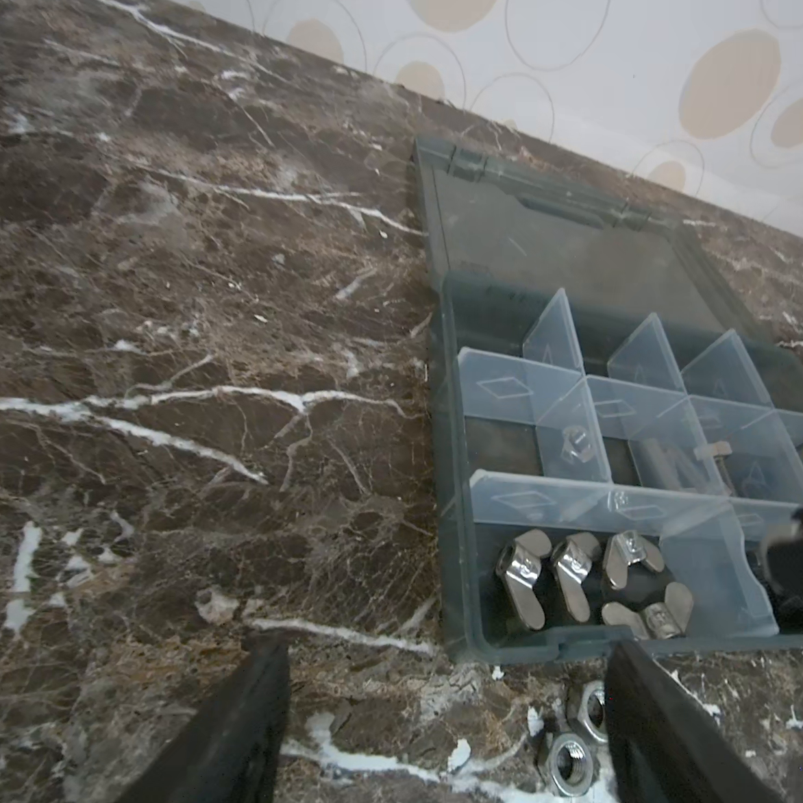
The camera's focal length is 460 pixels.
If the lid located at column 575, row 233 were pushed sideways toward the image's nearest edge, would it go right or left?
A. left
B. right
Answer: B. right
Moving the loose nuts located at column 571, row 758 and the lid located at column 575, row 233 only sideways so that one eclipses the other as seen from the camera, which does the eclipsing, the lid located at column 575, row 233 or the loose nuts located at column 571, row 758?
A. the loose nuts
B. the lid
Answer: A. the loose nuts
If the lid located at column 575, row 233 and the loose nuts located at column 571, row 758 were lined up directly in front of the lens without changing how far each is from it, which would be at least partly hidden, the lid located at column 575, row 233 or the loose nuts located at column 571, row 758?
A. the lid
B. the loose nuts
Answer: A. the lid
